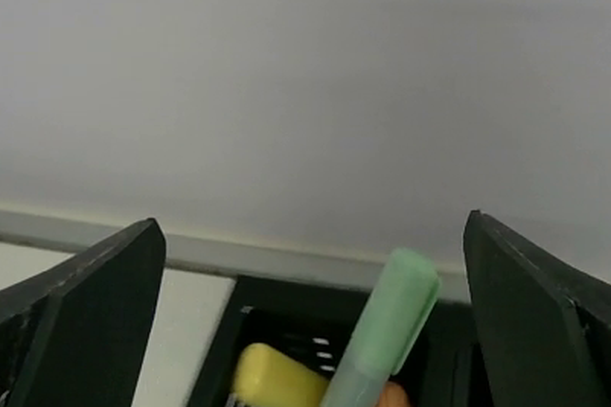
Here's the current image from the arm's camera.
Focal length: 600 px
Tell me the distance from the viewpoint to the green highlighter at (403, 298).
20.4 cm.
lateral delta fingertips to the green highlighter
Right 2.9 cm.
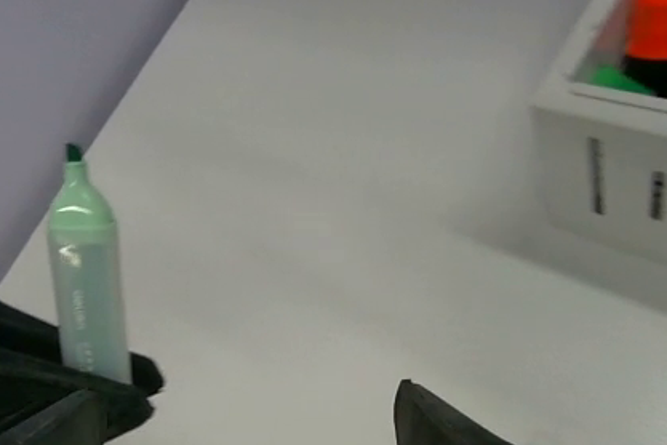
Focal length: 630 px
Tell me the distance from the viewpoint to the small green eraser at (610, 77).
31.1 cm.
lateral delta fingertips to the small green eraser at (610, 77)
Right 17.5 cm.
